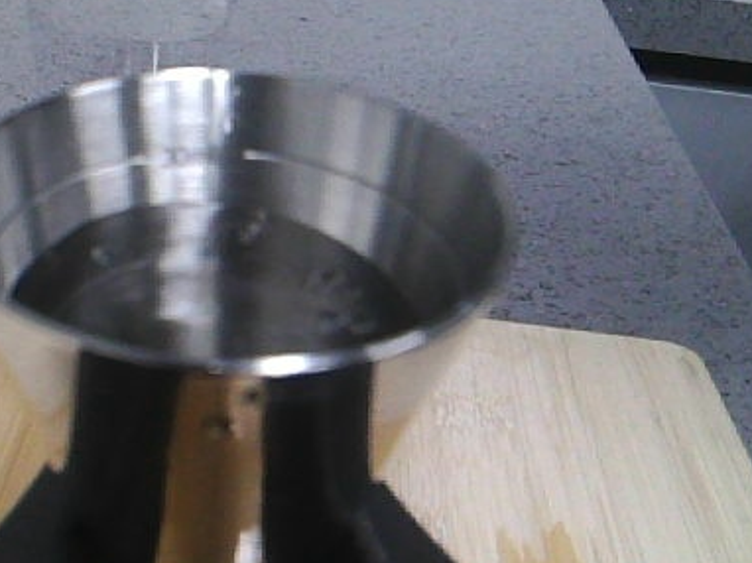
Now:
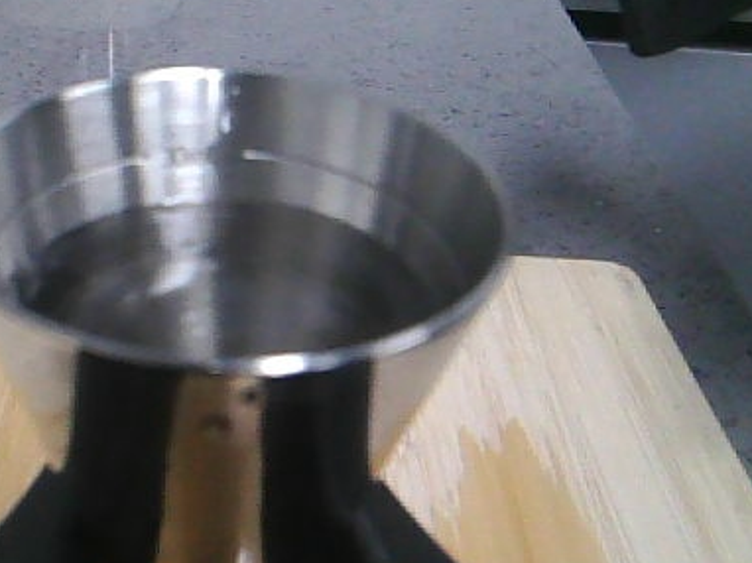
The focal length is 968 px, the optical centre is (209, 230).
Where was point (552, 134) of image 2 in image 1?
[611, 188]
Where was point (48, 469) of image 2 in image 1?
on the gripper
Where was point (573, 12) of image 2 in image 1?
[638, 52]
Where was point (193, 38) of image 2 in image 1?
[237, 62]
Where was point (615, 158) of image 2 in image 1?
[678, 219]
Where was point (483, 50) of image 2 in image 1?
[540, 91]
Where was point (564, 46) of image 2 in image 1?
[627, 90]
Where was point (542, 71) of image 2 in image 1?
[602, 118]
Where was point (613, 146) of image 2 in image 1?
[676, 205]
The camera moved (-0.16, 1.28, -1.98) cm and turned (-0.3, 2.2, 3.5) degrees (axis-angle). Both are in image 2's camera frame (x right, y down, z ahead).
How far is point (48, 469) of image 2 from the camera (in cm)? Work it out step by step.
Match in image 1: it moves with the camera, so can't triangulate
Depth ≈ 10.0 cm
